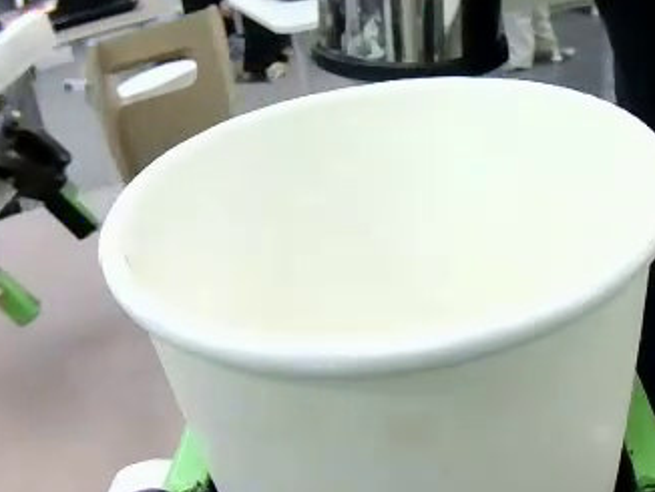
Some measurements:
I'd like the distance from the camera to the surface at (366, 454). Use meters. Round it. About 0.08 m.
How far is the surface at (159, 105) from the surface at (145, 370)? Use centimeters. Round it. About 19 cm.
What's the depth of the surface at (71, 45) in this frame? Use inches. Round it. About 71 in.
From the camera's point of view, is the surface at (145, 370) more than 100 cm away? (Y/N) N.
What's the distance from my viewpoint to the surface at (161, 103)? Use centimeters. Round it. About 52 cm.
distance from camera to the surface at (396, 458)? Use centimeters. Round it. About 8 cm.
